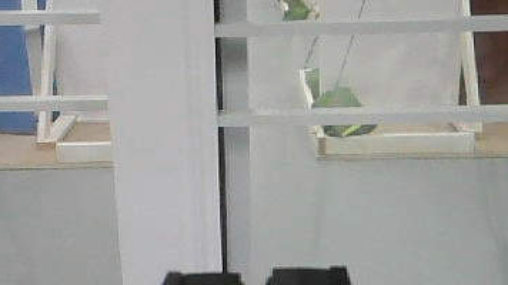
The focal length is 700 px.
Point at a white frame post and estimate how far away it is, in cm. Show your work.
Position in the image: (163, 86)
Edge pixels: (108, 78), (213, 69)
Apparent size = √((213 − 108)² + (78 − 69)²) = 105 px
Real size ≈ 7.5 cm
Distance = focal length × real size ÷ apparent size = 700 × 7.5 ÷ 105 = 50.0 cm
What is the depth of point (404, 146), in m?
0.530
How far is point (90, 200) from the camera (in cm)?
55.9
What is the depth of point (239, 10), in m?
0.497
